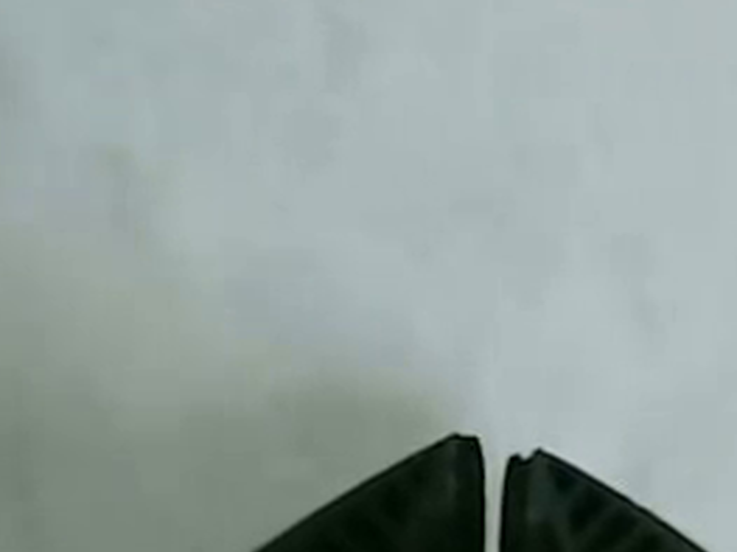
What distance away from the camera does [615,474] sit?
0.14m

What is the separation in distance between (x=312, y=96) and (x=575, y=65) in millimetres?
30

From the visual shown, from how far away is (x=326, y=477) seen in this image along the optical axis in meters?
0.14

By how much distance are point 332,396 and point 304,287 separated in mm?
12

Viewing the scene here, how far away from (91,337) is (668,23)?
0.239 feet

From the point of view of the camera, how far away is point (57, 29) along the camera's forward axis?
0.15 meters

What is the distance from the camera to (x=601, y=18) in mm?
142

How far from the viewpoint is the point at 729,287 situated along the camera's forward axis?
0.456 ft

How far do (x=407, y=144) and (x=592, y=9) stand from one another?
0.085 ft

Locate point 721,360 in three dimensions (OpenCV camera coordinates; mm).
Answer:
(39, 9, 139)

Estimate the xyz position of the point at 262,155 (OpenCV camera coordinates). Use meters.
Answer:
(-0.012, -0.013, 0.144)

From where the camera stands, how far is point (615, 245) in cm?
14.0

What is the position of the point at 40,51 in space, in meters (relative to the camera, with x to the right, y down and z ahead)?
(-0.036, -0.025, 0.146)

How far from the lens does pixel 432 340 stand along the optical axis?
0.463ft

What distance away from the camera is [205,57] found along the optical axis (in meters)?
0.14

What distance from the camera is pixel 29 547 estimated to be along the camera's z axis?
14.2 centimetres
